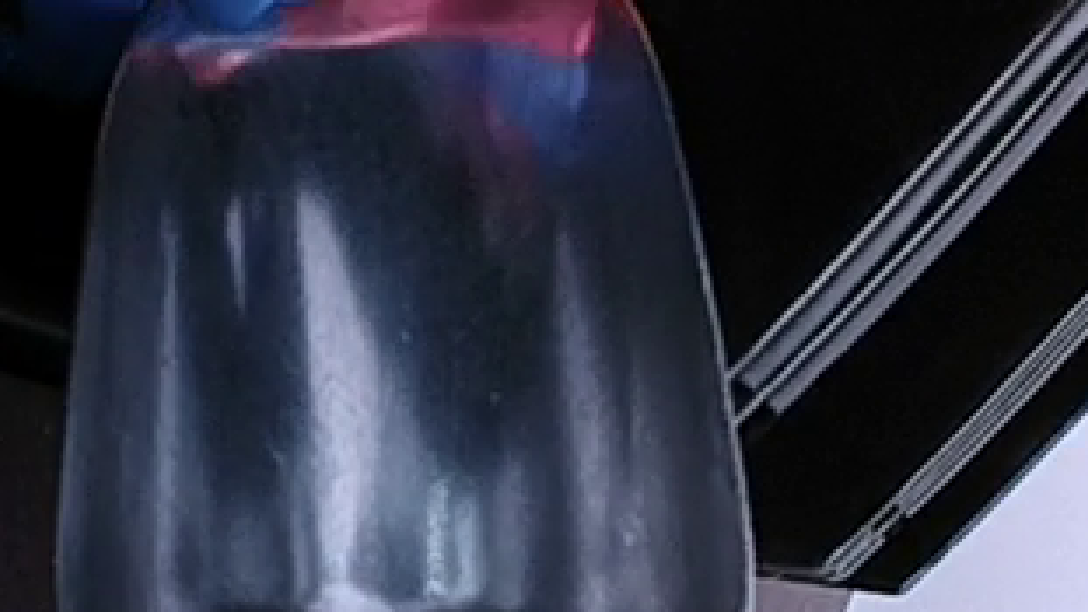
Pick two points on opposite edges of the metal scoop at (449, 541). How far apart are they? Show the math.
Actual span: about 5.8 cm
Opposite edges: (58, 610), (743, 491)
Span in pixels = sqrt((743 - 58)^2 + (610 - 491)^2) = 695 px
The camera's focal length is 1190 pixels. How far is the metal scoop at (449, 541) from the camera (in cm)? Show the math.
Distance from the camera = focal length * actual span / span in pixels = 1190 * 5.8 / 695 = 9.9 cm
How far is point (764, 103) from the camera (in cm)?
12.9
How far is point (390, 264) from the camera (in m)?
0.11
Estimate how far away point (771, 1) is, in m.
0.13
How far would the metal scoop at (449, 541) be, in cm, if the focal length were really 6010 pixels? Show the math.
Distance from the camera = focal length * actual span / span in pixels = 6010 * 5.8 / 695 = 50.2 cm
